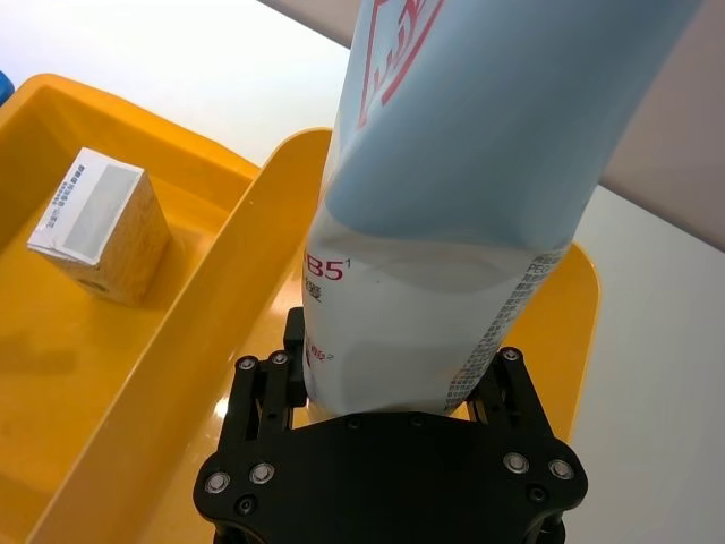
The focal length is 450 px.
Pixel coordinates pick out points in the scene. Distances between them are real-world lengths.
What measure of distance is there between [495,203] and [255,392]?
0.339ft

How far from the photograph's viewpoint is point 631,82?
6.2 cm

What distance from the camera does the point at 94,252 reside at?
222 mm

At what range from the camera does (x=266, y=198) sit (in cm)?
25.6

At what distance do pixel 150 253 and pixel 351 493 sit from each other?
0.809 ft

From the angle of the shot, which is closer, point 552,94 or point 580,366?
point 552,94

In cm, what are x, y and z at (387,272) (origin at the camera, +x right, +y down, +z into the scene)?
(0.5, 0.0, 8.9)

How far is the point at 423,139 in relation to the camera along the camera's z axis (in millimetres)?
69

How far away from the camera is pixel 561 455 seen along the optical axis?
0.110 metres

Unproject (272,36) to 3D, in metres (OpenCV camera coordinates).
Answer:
(-0.085, -0.215, 0.406)

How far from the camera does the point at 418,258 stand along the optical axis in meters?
0.085

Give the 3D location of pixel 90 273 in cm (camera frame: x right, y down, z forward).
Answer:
(-14.6, 0.2, 23.5)

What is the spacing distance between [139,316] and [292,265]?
0.368ft

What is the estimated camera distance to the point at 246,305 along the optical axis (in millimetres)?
294

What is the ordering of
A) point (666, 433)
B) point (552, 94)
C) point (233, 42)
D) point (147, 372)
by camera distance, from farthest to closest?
point (233, 42) → point (666, 433) → point (147, 372) → point (552, 94)

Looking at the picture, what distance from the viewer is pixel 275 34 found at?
0.408 meters

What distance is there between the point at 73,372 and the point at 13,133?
0.518 ft

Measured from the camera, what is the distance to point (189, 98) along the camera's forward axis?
374 mm

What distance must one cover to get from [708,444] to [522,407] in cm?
33.2

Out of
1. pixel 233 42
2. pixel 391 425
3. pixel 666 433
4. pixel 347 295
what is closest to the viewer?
pixel 347 295

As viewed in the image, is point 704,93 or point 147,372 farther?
point 704,93

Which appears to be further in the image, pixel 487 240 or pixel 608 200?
pixel 608 200
